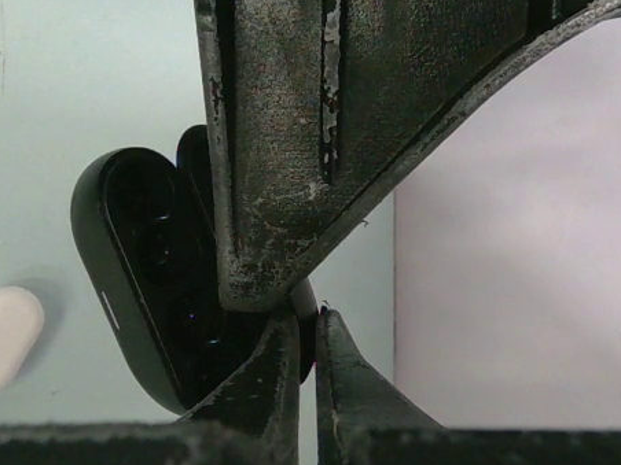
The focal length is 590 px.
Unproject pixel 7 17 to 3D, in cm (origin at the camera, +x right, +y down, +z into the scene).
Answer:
(-19.3, -13.7, 37.9)

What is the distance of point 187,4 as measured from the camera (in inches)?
18.59

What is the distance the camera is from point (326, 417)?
80mm

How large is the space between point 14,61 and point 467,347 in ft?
1.499

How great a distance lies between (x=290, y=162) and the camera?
115 mm

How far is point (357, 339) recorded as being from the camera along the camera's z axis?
594mm

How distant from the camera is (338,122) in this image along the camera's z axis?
111 millimetres

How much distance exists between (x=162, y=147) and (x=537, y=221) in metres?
0.334

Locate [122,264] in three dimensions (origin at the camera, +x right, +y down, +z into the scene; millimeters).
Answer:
(-40, 7, 127)

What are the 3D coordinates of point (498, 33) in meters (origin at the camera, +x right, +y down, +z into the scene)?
(0.033, -0.035, 0.105)

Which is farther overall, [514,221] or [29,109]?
[514,221]

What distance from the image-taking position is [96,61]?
0.419 m

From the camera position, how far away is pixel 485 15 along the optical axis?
0.105m

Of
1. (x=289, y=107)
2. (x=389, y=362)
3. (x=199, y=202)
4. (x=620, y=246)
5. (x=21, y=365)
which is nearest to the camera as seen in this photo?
(x=289, y=107)

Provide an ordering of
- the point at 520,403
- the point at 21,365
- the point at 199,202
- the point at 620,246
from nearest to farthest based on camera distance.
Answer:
the point at 199,202, the point at 21,365, the point at 620,246, the point at 520,403

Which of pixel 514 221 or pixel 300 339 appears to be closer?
pixel 300 339

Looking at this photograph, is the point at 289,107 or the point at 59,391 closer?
the point at 289,107

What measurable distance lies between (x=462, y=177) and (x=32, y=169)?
39.3 cm

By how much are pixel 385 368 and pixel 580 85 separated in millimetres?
333

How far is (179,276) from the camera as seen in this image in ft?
0.438

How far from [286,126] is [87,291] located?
33.4 cm

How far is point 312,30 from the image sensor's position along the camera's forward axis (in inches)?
4.20

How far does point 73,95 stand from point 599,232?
42.8 centimetres
